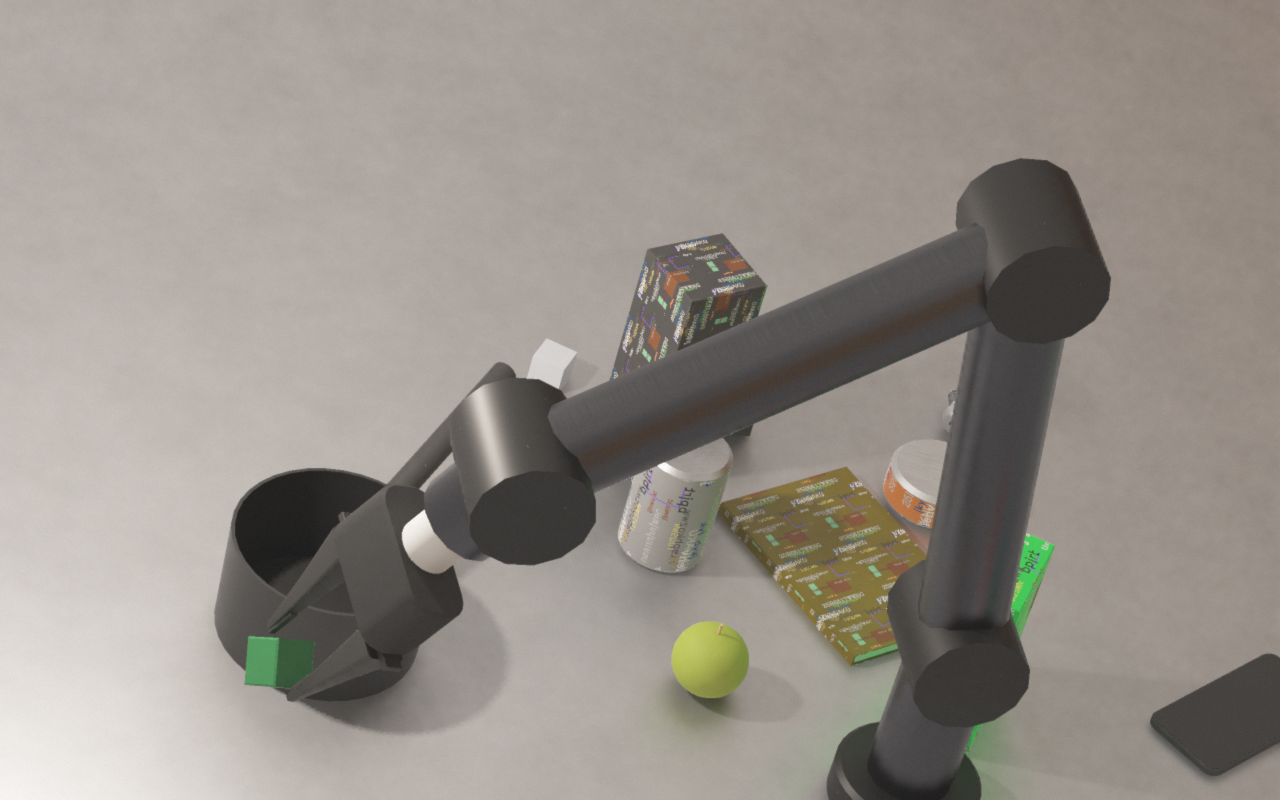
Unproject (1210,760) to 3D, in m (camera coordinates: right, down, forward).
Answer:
(0.467, 0.295, 3.896)

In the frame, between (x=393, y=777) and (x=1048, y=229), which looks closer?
(x=1048, y=229)

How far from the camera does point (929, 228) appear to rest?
438.0 centimetres

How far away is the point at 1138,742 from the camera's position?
3.905m

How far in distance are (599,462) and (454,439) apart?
0.363 ft

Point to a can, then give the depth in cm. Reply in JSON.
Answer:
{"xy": [675, 509], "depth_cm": 388.4}

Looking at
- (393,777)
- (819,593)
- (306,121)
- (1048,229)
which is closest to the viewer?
(1048,229)

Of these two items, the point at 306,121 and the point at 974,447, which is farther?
the point at 306,121

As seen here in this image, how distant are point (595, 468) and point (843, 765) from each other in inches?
19.58

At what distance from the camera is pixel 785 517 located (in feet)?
13.135

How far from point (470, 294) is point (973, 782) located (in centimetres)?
68.7

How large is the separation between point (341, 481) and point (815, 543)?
1.419ft

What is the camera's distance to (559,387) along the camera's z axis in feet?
13.358

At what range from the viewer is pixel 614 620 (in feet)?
12.712

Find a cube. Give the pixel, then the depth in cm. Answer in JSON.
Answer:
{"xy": [552, 364], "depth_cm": 405.9}

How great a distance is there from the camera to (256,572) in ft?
12.520

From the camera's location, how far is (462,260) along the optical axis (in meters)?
4.188

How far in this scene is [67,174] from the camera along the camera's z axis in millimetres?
4155

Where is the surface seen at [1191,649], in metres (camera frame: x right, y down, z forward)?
(0.465, 0.210, 4.010)
